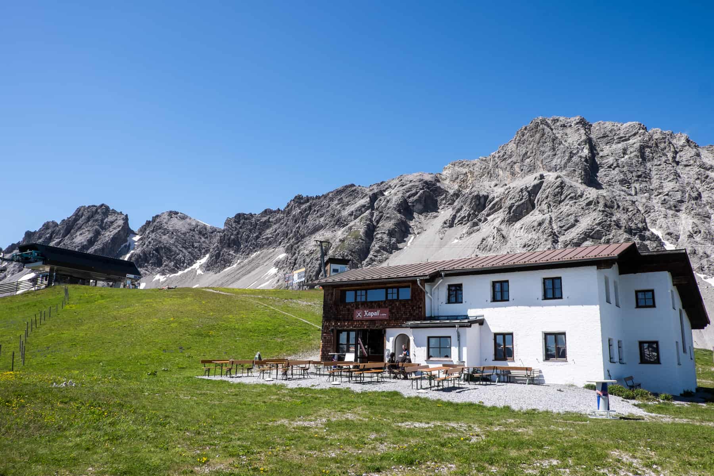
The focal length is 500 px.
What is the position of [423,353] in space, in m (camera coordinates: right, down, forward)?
(4.17, 7.19, 30.91)

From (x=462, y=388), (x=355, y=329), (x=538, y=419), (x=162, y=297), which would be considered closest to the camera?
(x=538, y=419)

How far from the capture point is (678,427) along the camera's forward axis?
49.2ft

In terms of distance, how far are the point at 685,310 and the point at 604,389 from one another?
25.6 metres

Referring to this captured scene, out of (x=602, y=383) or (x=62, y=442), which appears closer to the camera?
(x=62, y=442)

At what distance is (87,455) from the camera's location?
32.0 feet

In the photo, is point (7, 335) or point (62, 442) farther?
point (7, 335)

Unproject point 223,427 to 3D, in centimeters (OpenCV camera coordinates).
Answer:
(-348, 491, 1287)

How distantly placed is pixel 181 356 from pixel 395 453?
27582 millimetres

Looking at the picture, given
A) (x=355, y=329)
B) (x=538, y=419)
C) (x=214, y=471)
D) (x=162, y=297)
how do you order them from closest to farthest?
(x=214, y=471)
(x=538, y=419)
(x=355, y=329)
(x=162, y=297)

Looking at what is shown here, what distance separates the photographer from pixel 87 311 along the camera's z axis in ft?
157

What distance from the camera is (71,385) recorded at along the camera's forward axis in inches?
671

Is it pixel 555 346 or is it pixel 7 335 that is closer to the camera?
pixel 555 346

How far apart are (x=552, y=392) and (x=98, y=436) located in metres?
20.0

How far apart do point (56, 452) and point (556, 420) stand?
13.8m

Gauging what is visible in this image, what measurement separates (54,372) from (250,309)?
91.3 feet

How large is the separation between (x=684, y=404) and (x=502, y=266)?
11043 millimetres

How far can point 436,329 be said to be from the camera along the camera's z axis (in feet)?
101

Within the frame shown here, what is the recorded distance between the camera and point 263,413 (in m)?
15.3

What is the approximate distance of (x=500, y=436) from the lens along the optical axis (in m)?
12.8

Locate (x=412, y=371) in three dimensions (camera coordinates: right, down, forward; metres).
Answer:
(3.04, 7.31, 27.20)

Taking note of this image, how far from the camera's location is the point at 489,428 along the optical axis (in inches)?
552

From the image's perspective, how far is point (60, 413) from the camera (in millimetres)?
12289
